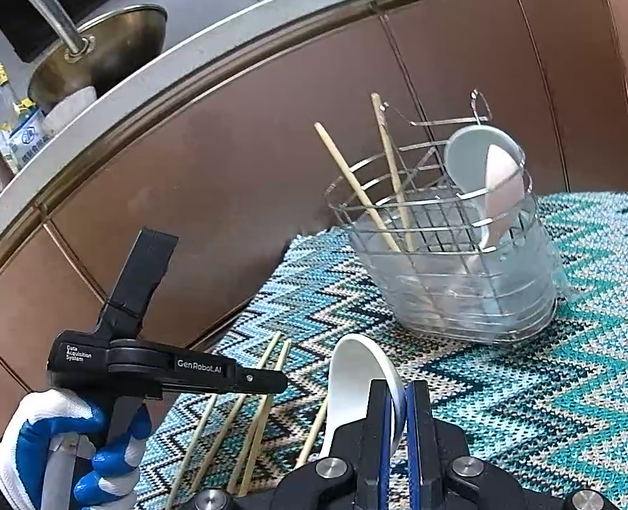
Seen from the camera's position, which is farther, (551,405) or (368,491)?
(551,405)

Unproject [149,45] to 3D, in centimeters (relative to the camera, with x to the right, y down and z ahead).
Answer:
(-34.2, -40.9, 63.2)

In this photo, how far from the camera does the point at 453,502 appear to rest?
6.2 centimetres

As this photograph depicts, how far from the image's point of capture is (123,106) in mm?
446

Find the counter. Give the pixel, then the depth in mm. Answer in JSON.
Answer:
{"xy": [263, 10], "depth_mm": 450}

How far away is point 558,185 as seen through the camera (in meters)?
0.704

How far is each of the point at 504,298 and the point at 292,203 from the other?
0.393 meters

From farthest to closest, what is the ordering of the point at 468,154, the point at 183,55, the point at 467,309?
the point at 183,55, the point at 467,309, the point at 468,154

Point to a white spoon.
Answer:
(355, 386)

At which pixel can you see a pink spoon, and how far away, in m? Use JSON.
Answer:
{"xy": [502, 192], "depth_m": 0.184}

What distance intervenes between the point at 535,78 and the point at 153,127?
661mm

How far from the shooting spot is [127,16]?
1.776 ft

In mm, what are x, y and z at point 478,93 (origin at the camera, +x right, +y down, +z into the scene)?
(266, -285, 582)

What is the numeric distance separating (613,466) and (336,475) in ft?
0.596

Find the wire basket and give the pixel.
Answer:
(452, 265)

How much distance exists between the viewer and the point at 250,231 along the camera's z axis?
1.857ft

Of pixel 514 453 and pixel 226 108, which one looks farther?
pixel 226 108

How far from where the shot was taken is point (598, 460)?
0.147 m

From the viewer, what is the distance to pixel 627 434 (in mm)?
147

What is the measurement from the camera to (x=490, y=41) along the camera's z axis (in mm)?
552

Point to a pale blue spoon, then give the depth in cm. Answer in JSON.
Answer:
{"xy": [466, 156], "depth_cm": 22.2}

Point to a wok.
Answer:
[100,45]

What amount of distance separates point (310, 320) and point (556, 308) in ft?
0.808
